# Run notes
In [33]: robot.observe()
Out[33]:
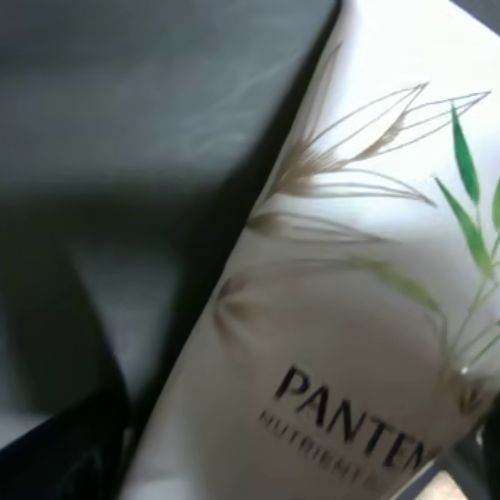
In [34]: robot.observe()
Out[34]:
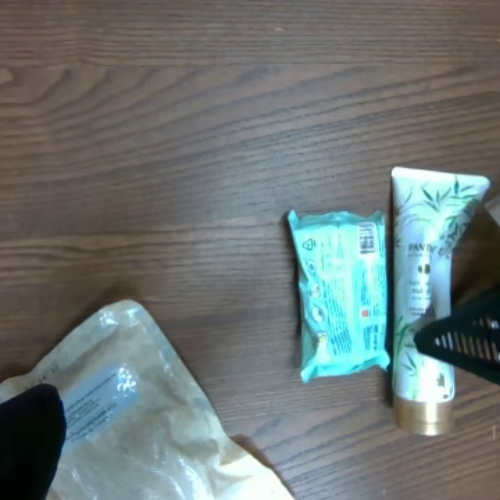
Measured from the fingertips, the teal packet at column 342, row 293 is 0.26m away.
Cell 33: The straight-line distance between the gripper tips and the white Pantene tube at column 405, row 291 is 0.04m.
